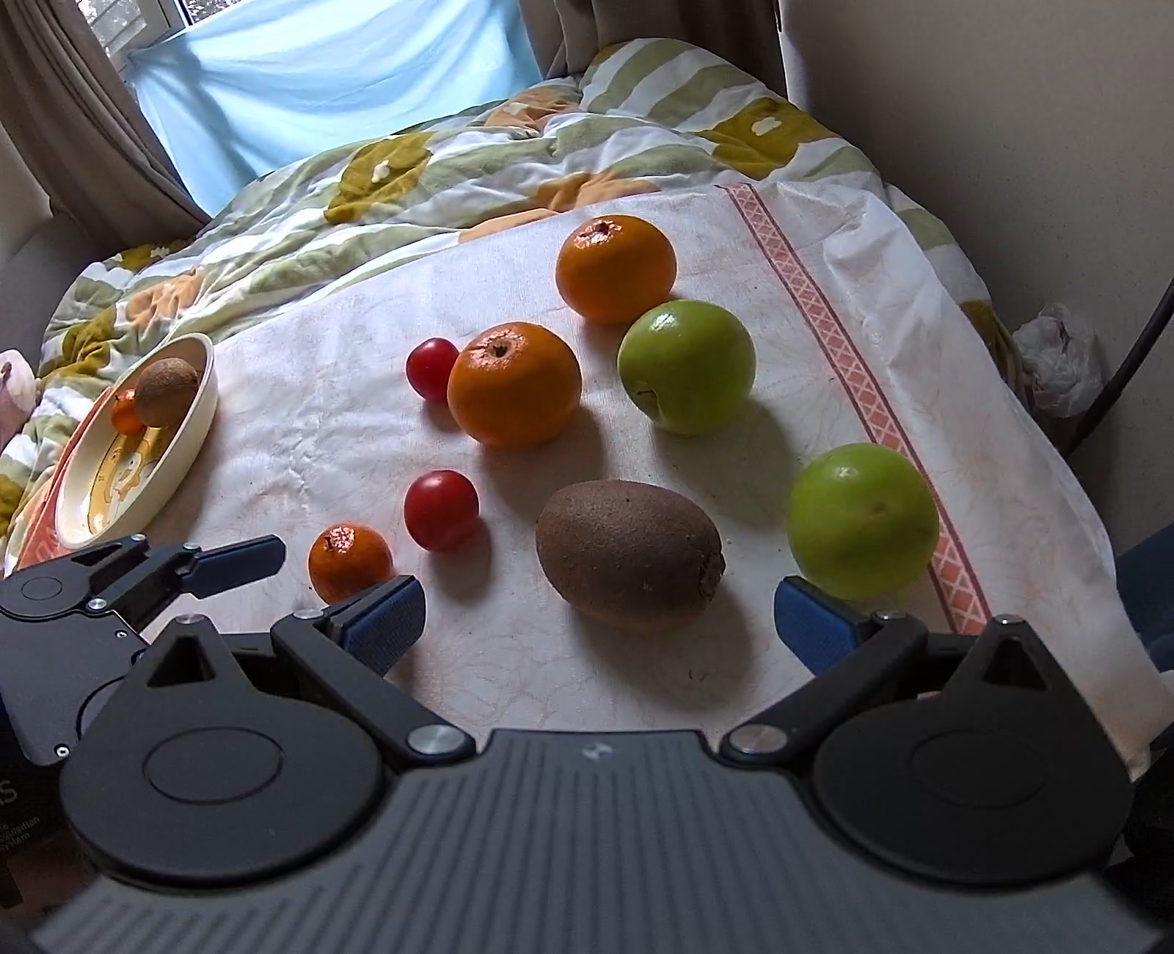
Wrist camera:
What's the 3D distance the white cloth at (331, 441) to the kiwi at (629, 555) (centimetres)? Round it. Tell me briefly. ~20 cm
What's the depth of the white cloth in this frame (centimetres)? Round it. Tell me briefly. Somewhere near 28 cm.
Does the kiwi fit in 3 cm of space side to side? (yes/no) No
